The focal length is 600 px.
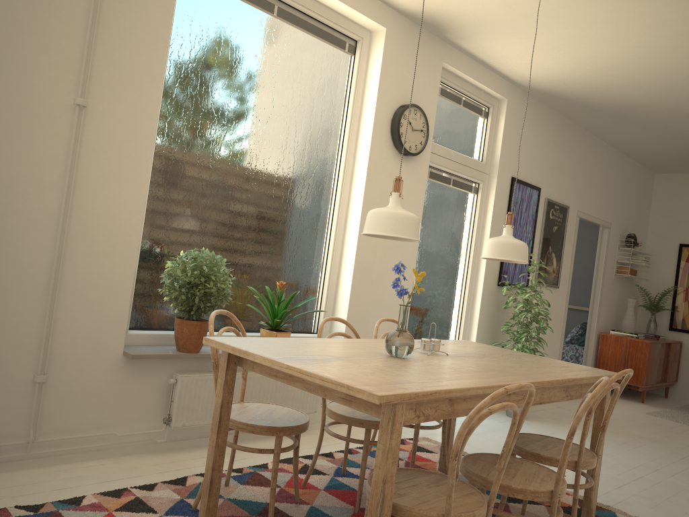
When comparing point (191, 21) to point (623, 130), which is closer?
point (191, 21)

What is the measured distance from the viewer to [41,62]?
2.58 metres

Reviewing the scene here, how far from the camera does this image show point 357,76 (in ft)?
13.6

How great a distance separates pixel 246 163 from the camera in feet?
11.8

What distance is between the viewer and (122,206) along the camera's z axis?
9.48ft

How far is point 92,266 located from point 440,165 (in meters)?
2.90

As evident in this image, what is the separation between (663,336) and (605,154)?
7.77 feet

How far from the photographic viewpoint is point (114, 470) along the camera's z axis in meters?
2.79

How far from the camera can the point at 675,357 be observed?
745cm

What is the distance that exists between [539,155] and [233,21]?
3.46m

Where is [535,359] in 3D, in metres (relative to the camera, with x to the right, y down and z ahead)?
(0.95, 0.53, 2.98)

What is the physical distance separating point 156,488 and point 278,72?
245cm

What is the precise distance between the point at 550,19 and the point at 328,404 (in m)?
2.91

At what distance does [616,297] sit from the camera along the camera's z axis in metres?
7.45

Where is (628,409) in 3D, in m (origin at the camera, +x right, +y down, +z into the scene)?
(2.99, 1.64, 6.29)

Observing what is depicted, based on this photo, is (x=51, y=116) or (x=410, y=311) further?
(x=410, y=311)

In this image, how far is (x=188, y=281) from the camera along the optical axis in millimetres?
3032

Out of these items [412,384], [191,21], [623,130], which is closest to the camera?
[412,384]

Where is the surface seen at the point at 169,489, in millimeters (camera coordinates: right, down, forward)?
(-775, 1045, 2647)

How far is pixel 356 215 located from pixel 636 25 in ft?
7.20

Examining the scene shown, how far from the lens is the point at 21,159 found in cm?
256

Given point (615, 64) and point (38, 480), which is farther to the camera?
point (615, 64)

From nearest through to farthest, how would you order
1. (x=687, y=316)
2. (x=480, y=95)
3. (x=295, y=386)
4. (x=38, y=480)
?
(x=295, y=386) → (x=38, y=480) → (x=480, y=95) → (x=687, y=316)
